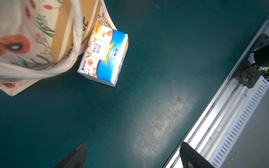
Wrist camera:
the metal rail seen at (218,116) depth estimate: 30 centimeters
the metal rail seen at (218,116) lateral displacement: Right: 27 centimeters
